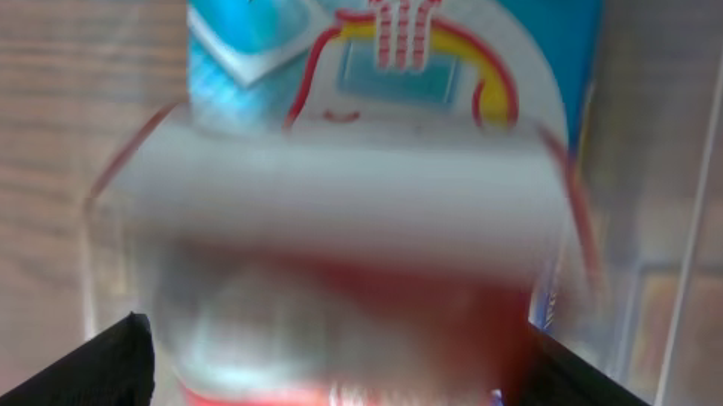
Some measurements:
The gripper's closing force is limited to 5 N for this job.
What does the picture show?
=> A close, blurry view of a white and red object between dark gripper fingers, with a blue printed item behind it and a brown wood-like surface at the left.
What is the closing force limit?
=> 5 N
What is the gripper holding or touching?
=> It seems to be a blurry white and red object
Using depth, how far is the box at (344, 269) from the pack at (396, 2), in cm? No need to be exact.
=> Approx. 7 cm.
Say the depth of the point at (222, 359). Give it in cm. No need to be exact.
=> Approx. 11 cm.
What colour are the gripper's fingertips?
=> Black
